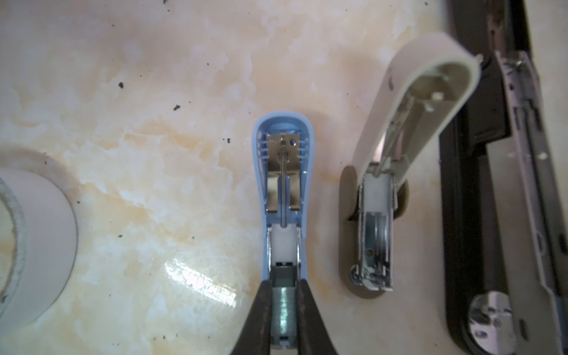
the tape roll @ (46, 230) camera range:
4.2 inches.
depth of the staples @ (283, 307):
3.5 inches.
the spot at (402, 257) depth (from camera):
4.6 inches.
